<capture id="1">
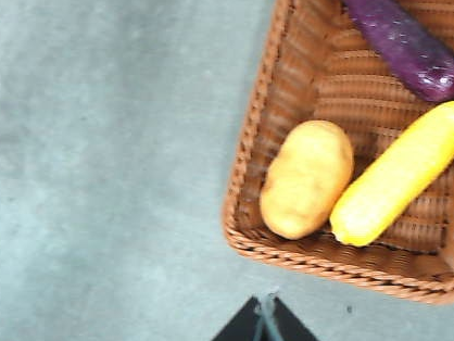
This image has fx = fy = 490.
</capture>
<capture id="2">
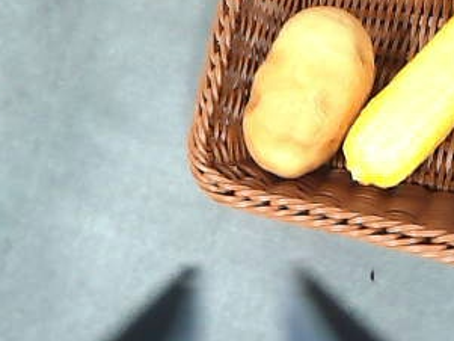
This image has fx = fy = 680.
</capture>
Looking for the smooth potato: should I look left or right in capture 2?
right
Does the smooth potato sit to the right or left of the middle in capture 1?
right
